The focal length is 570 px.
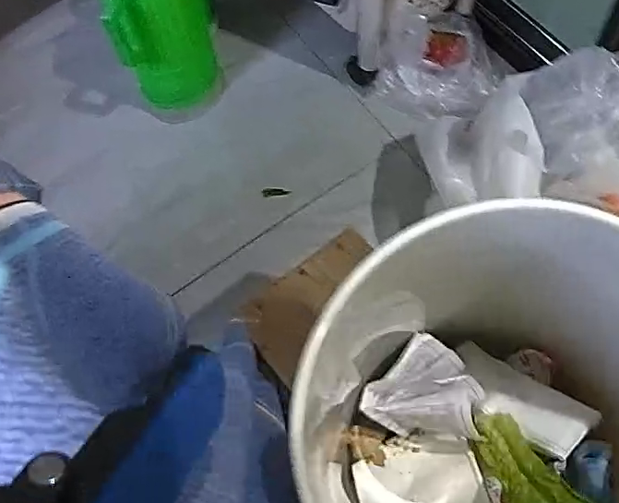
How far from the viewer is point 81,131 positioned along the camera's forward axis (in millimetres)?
859

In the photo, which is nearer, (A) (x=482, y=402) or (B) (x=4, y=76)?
(A) (x=482, y=402)

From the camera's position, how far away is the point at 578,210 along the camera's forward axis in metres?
0.226

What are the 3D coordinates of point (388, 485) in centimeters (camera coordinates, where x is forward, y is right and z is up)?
(34.2, 4.4, -15.1)

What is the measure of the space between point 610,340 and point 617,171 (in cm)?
40.6

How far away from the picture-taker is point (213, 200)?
2.599 feet

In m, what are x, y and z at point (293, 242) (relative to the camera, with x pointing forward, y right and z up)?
(0.758, -0.021, 0.012)

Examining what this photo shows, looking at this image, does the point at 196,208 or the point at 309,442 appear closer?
the point at 309,442

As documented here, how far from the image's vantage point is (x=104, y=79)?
892 millimetres

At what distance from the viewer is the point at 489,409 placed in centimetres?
32.9

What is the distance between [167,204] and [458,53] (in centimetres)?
48.2

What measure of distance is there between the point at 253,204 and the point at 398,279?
55.3cm

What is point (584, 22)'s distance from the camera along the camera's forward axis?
681mm

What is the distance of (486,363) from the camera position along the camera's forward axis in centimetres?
36.3

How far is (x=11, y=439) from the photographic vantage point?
117 millimetres

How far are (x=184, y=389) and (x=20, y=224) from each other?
4.85 inches

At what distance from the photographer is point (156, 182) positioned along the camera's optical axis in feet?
2.669

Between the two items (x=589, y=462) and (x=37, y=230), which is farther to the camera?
(x=589, y=462)

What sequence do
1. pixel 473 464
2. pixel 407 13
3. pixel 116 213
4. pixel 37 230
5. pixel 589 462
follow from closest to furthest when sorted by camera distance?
pixel 37 230
pixel 589 462
pixel 473 464
pixel 407 13
pixel 116 213

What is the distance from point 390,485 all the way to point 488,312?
129 mm

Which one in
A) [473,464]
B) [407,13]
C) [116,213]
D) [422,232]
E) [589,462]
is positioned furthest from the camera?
[116,213]

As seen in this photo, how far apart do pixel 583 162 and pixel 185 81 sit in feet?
1.865

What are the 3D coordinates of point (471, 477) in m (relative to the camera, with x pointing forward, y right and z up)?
(0.323, 0.093, -0.142)
